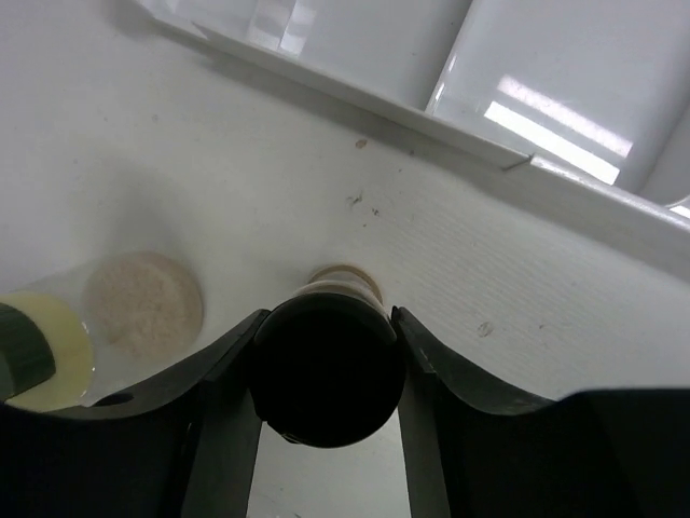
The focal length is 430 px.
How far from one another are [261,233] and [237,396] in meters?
0.12

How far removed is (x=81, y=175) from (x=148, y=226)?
46 mm

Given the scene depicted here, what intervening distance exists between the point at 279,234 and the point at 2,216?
0.521 feet

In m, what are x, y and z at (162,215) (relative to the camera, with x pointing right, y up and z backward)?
(-0.097, 0.024, -0.222)

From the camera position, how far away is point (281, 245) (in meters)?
0.22

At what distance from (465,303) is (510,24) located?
128mm

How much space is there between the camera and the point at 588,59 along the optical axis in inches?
7.29

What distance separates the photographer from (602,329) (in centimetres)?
20.1

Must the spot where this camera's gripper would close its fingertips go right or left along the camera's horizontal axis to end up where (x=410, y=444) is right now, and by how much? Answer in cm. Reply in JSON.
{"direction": "right", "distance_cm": 2.1}

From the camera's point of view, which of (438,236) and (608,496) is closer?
(608,496)

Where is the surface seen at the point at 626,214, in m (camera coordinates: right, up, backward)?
(0.112, 0.019, -0.169)

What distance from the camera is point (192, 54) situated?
0.21m

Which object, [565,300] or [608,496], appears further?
[565,300]

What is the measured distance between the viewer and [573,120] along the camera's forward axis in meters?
0.19

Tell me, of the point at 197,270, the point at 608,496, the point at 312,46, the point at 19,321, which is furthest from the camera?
the point at 197,270

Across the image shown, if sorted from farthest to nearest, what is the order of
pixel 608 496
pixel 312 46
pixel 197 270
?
1. pixel 197 270
2. pixel 312 46
3. pixel 608 496

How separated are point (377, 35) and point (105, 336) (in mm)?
203

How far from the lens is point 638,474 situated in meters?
0.03

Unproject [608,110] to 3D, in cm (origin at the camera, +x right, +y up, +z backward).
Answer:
(11.6, 6.7, -18.7)

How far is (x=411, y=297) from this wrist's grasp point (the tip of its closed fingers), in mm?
72

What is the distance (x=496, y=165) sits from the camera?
0.19 m

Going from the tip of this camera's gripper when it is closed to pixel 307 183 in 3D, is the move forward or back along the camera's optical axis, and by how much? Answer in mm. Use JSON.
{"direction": "forward", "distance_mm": 61}

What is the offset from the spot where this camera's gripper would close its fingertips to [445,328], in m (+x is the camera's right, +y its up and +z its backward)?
(0.054, -0.014, -0.061)

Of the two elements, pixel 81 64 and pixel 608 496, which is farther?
pixel 81 64

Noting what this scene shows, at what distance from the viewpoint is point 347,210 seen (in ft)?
0.69

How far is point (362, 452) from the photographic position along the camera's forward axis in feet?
0.73

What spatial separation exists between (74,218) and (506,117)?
22.6cm
